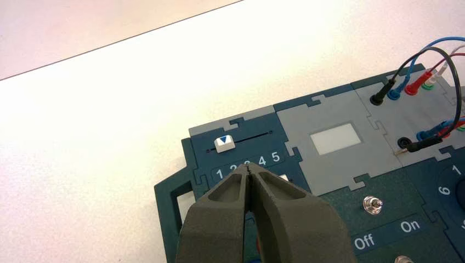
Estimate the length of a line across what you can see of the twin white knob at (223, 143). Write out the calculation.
Physical size ≈ 1.9 cm
Edge pixels: (215, 146), (233, 140)
Size in the image = sqrt((233 - 215)^2 + (146 - 140)^2) = 19 px
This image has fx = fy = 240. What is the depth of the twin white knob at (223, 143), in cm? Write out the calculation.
Depth = focal length * physical size / size in the image = 240 * 1.9 / 19 = 24.0 cm
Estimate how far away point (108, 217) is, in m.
0.306
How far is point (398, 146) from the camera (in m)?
0.246
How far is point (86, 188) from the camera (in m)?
0.323
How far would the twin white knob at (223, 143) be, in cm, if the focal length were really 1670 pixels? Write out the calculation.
Depth = focal length * physical size / size in the image = 1670 * 1.9 / 19 = 167.0 cm
